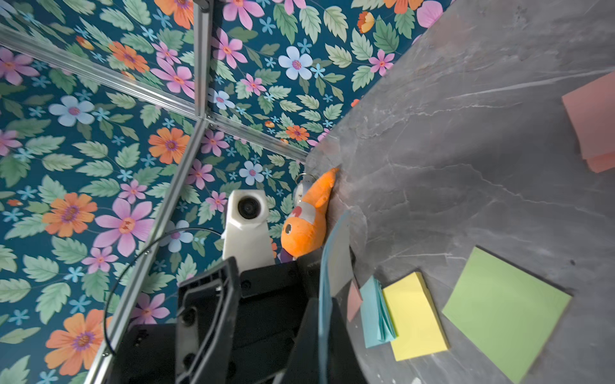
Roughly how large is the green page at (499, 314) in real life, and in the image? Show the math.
Actual size ≈ 7.8 cm
Edges: (481, 350), (523, 271)
Size in the image = √((523 − 481)² + (350 − 271)²) = 89 px
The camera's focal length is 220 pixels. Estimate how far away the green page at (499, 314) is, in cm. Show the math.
Distance = focal length × actual size / size in the image = 220 × 7.8 / 89 = 19.3 cm
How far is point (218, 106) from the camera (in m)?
0.696
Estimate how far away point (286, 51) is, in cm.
50.9
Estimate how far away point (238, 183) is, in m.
0.747
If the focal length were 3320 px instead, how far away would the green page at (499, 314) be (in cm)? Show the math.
Distance = focal length × actual size / size in the image = 3320 × 7.8 / 89 = 291.0 cm
